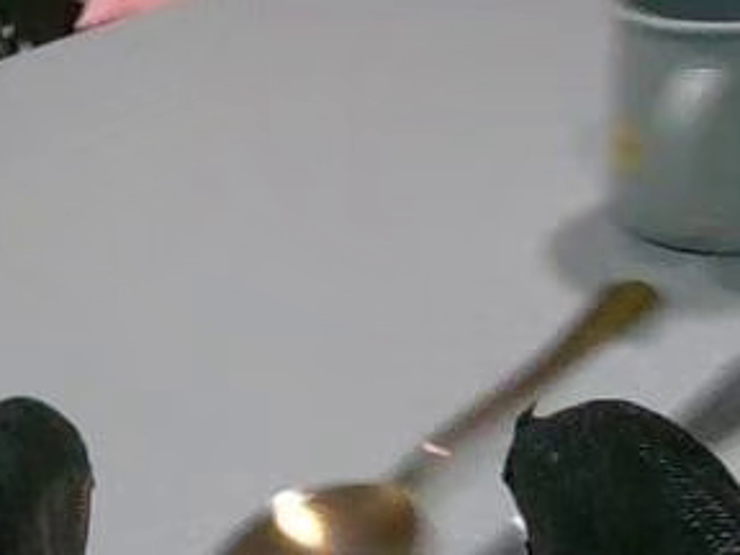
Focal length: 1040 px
estimated depth of the spot at 715,47 - 32.0 cm
spoon pixel - 353,540
